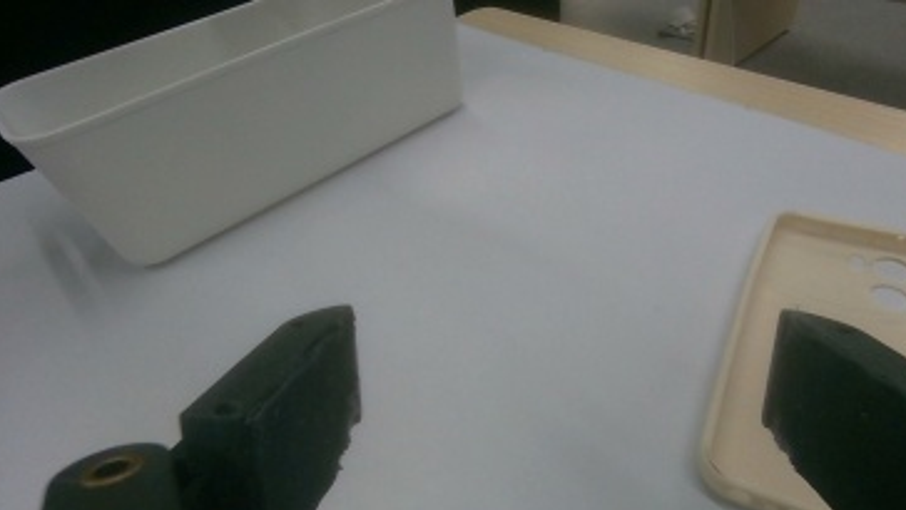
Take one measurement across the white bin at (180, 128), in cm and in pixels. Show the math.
True size ≈ 25.5 cm
Opposite edges: (53, 182), (454, 49)
Size in pixels = √((454 − 53)² + (182 − 49)²) = 422 px
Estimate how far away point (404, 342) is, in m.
0.268
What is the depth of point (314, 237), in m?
0.332
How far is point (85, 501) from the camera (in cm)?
5.6
